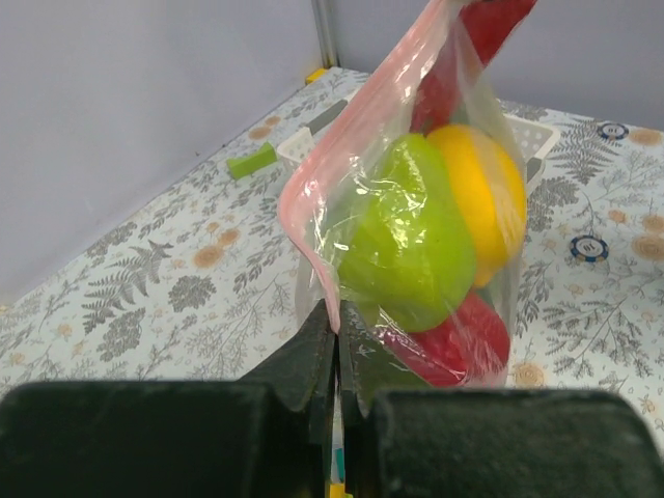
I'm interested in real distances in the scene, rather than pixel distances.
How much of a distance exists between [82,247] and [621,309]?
0.70 m

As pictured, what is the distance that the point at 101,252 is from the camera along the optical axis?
2.110ft

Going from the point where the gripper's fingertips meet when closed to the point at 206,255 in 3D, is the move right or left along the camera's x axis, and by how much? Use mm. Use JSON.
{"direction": "left", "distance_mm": 168}

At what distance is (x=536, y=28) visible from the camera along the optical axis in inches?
26.18

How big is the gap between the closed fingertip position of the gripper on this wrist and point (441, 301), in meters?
0.06

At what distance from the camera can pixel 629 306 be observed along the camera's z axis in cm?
43.8

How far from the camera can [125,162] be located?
68.2 centimetres

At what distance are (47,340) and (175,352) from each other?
17.8 centimetres

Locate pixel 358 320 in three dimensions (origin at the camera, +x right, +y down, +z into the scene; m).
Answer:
(0.007, 0.020, 0.123)

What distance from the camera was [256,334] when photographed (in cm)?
49.7

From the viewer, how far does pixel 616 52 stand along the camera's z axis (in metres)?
0.62

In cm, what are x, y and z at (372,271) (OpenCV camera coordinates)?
(1.6, 0.9, 17.2)

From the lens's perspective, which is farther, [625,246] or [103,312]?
[103,312]

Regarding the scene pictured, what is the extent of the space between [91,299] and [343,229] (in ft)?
1.73

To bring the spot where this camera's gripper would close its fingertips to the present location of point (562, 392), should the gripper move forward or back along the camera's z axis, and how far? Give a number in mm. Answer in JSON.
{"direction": "back", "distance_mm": 116}

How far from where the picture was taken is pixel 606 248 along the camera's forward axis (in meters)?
0.49

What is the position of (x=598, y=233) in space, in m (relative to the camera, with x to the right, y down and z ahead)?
(0.310, -0.018, 0.508)

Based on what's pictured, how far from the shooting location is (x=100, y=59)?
1.970 feet

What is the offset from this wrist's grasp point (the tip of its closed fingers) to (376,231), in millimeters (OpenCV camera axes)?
(15, -27, 20)

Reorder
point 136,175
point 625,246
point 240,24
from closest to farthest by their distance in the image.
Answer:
point 625,246, point 136,175, point 240,24

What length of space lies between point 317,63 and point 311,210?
0.86 metres

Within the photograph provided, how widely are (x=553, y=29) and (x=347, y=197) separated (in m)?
0.66

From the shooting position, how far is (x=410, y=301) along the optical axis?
7.05 inches

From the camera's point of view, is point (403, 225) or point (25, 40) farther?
point (25, 40)

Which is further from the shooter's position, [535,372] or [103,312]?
[103,312]

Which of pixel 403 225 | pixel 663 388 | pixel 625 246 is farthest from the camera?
pixel 625 246

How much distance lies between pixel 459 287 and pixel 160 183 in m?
0.65
